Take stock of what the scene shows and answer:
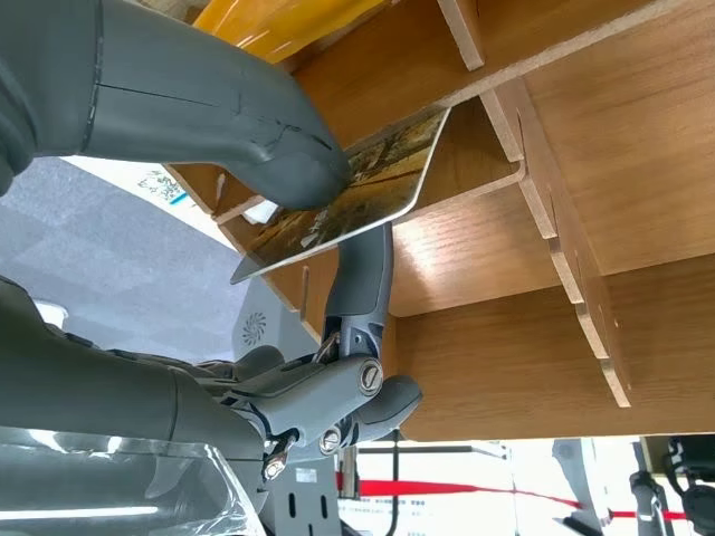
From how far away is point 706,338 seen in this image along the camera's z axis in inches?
6.91

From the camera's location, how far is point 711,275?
18.3 centimetres

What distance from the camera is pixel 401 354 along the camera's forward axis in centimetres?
24.3

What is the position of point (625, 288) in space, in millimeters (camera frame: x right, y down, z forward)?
(105, 8, 197)

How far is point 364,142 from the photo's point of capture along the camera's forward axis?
0.135 m

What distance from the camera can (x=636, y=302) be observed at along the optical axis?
0.193 m

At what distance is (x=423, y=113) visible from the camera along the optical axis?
124 millimetres

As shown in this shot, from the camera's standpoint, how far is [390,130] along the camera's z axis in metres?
0.130

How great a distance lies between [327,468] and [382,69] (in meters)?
1.158

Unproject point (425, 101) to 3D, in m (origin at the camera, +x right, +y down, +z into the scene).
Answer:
(0.017, -0.042, 0.123)

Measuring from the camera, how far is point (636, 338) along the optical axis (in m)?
0.188

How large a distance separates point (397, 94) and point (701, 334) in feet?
0.452

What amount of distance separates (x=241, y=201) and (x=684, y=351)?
164 mm

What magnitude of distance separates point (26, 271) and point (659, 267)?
267.9 centimetres

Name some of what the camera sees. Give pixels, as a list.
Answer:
- card (349,201)
